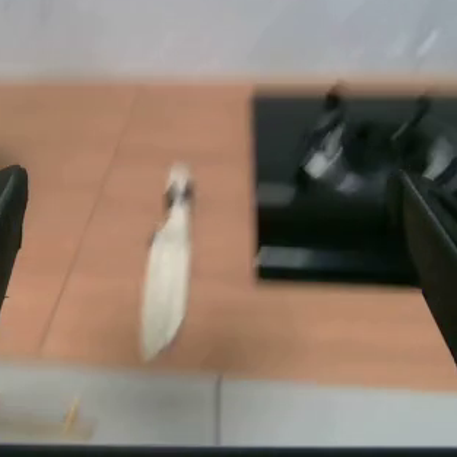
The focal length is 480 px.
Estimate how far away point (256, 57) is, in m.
0.860
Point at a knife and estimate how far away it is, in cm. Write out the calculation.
Position in the image: (165, 275)
Endpoints: (147, 259), (189, 264)
Span in the image = sqrt((189 - 147)^2 + (264 - 259)^2) = 42 px
Real span ≈ 4.5 cm
Depth = focal length * real span / span in the image = 480 * 4.5 / 42 = 51.4 cm
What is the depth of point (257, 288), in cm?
47.9
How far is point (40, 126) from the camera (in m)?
0.741
